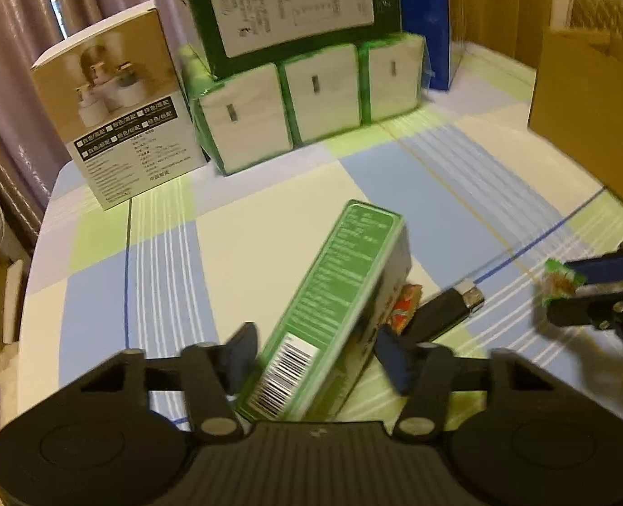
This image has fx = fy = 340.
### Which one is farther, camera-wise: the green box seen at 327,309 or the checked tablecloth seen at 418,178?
the checked tablecloth

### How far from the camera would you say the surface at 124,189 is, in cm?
32.0 cm

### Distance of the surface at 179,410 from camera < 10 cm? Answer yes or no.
no

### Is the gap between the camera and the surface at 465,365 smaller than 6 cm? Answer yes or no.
no

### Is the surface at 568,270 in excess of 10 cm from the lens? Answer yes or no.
yes

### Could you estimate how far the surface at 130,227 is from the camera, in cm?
30.0 cm

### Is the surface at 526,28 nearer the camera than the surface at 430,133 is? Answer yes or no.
no

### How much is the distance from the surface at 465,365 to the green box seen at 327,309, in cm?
6.8 cm

